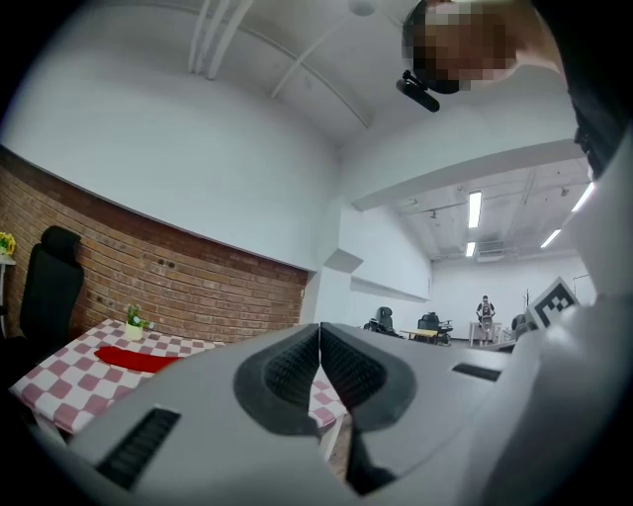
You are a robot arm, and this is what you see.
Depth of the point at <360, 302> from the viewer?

Its depth is about 1.94 m.

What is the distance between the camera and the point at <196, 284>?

The depth is 0.81 m.

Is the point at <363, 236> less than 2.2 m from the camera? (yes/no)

Yes.

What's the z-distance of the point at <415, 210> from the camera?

Maybe 2.67 m.

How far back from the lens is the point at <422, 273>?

Approximately 3.95 m.

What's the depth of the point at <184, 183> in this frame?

I'd say 0.69 m.

